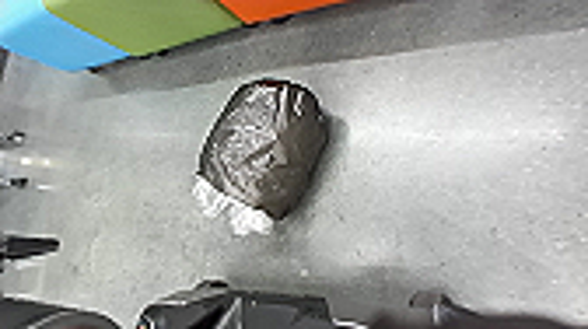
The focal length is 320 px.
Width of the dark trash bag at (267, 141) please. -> Looks like 25.2 cm.
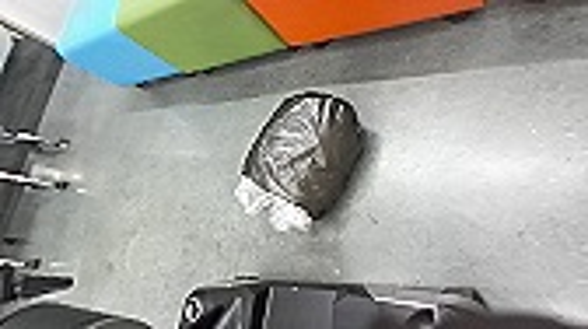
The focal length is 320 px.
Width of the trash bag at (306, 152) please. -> Looks like 27.4 cm.
